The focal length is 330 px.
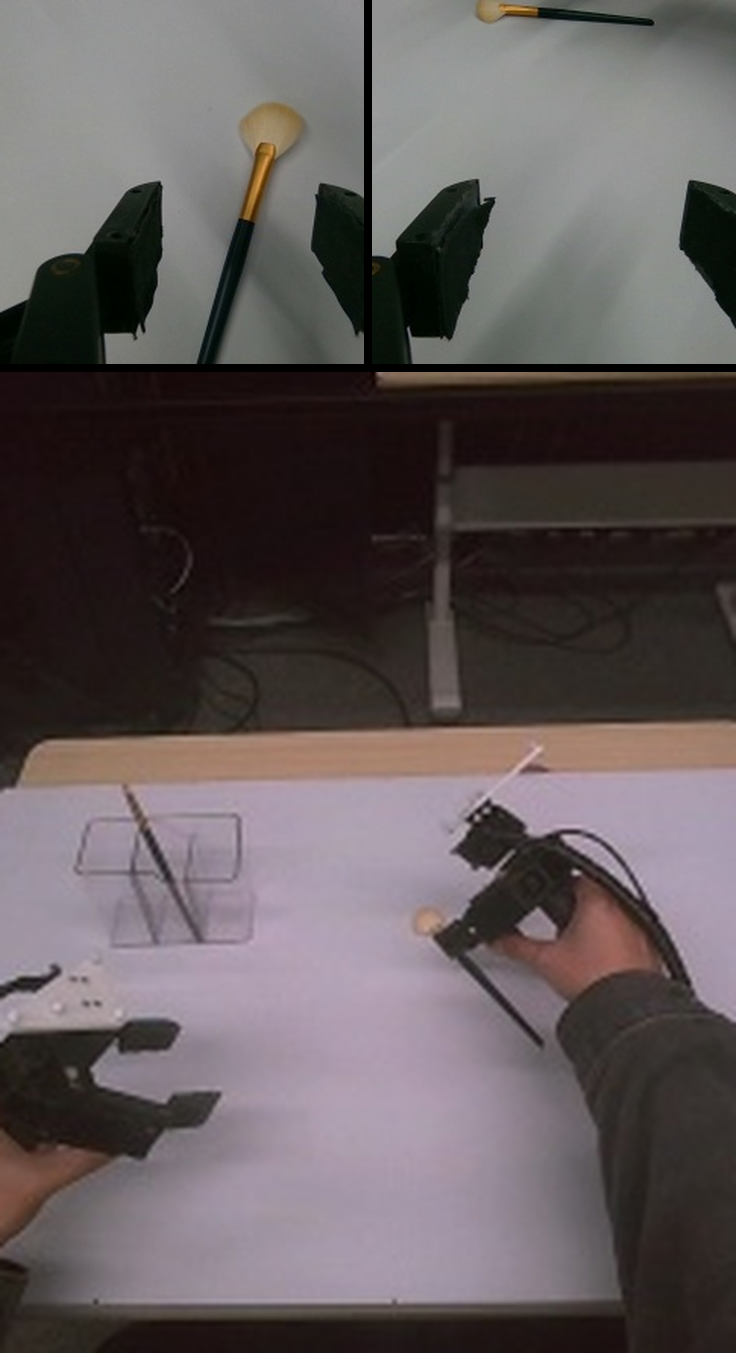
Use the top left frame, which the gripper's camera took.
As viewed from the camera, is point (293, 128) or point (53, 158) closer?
point (293, 128)

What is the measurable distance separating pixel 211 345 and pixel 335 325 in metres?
0.051

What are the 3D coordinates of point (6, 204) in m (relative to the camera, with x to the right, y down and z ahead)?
(-0.086, 0.011, 0.169)

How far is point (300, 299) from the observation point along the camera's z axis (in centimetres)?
13.2

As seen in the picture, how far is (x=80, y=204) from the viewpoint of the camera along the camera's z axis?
161 mm

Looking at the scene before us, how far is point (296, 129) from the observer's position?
140mm

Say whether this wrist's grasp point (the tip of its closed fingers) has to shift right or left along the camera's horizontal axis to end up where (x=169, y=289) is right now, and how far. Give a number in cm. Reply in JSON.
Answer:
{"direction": "left", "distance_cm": 2.3}

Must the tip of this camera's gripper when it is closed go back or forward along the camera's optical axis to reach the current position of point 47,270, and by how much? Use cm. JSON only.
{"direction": "back", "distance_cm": 4.5}

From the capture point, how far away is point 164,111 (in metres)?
0.162

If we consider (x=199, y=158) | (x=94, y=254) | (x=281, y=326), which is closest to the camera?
(x=94, y=254)

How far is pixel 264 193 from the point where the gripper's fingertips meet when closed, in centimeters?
3.8

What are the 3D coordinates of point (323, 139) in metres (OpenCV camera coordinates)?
(0.064, -0.019, 0.143)

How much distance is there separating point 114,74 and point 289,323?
0.143 meters

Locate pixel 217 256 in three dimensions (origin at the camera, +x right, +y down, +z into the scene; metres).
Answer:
(0.016, 0.033, 0.143)

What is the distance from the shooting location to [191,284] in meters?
0.142

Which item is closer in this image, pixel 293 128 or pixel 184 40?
pixel 293 128

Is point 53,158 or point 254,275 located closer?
point 254,275

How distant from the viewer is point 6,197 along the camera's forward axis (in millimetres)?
170

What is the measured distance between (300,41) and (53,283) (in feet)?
0.493

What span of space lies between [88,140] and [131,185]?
33mm

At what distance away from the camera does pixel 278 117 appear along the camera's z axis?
143mm

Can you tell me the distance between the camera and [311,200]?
13.9cm

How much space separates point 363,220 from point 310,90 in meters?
0.093

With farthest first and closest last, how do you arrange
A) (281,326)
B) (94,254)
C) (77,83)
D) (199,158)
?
(77,83) > (199,158) > (281,326) > (94,254)

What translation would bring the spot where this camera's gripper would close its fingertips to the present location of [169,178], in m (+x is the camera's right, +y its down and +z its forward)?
(-0.023, -0.010, 0.043)

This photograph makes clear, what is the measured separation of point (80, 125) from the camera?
0.557ft

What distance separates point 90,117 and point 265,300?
12.1 centimetres
